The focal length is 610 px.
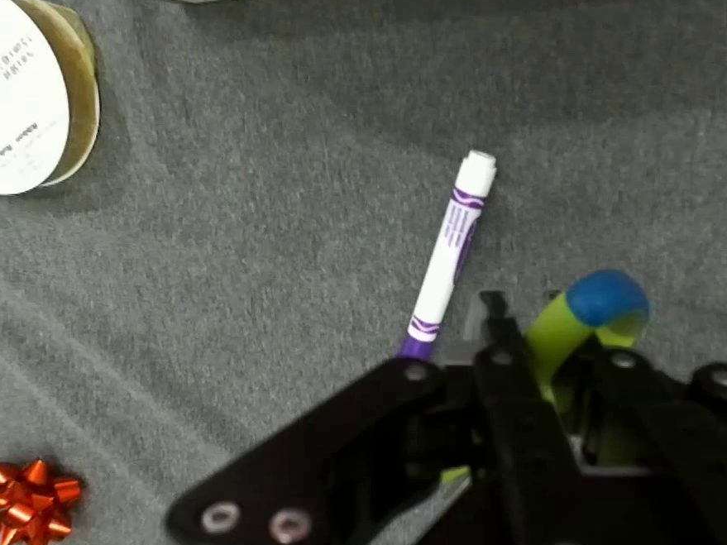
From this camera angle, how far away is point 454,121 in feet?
0.884

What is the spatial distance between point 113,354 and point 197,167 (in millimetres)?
127

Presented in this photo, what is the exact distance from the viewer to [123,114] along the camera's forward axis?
315 mm

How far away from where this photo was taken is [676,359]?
0.272 m

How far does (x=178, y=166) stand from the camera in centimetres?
31.5

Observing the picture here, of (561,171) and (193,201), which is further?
(193,201)

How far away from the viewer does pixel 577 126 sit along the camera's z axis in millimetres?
255

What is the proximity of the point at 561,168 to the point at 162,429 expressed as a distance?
27.1 cm

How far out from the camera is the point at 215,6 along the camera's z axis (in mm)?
285

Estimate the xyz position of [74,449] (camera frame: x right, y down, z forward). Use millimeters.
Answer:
(-177, 109, 395)

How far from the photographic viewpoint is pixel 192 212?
321 mm

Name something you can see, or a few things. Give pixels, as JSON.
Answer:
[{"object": "purple cap", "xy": [418, 348]}]

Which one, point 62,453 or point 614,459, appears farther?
point 62,453

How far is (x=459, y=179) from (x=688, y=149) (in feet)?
0.321

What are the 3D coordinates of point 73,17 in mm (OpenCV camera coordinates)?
(-139, -123, 307)

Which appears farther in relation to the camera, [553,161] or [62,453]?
[62,453]

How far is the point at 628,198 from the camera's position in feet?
0.845

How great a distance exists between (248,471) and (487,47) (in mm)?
218
